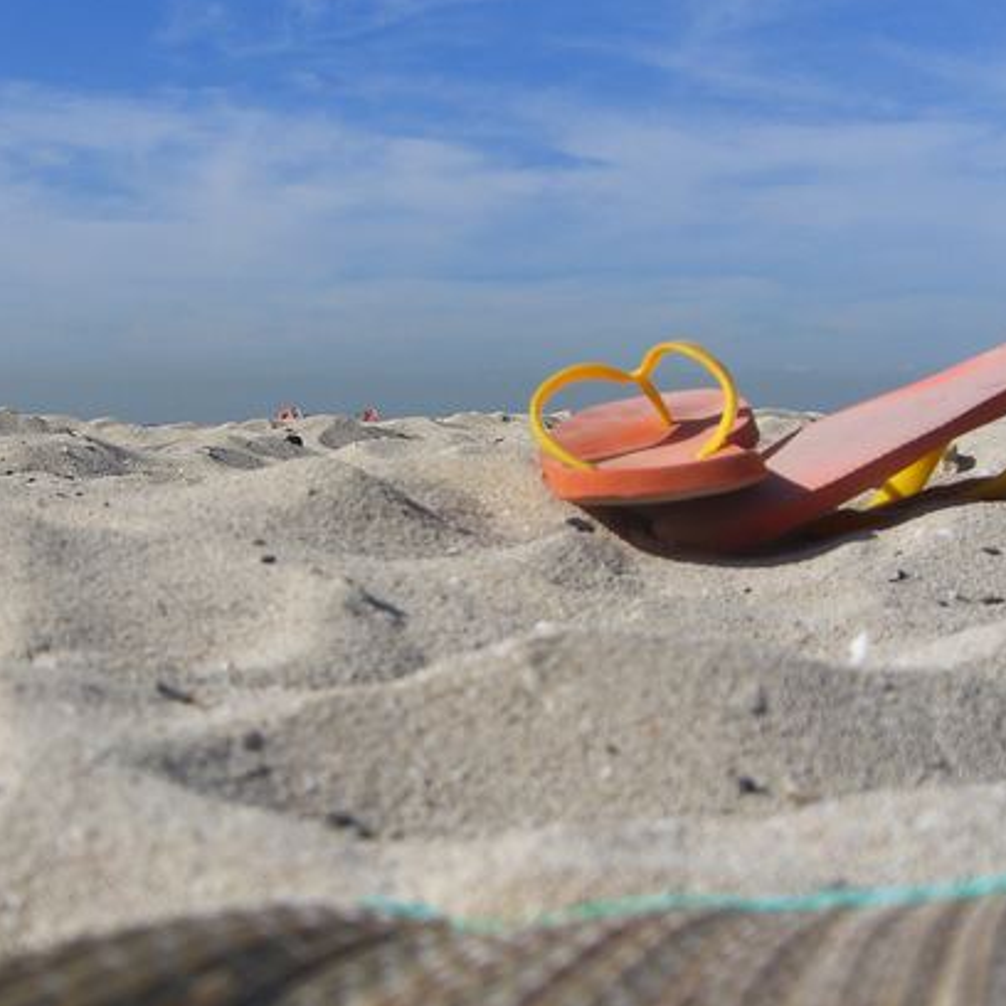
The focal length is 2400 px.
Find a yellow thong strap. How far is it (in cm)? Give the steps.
Location: (647, 390)
Endpoints: (531, 408), (733, 383)
Span in pixels = sqrt((733 - 531)^2 + (408 - 383)^2) = 204 px
Physical span: about 8.5 cm
Distance = focal length * physical span / span in pixels = 2400 * 8.5 / 204 = 100.0 cm
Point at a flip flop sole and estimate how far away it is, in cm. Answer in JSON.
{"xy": [918, 425], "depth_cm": 95.9}
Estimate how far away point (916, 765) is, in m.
0.671
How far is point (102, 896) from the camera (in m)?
0.579
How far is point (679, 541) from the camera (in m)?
0.953
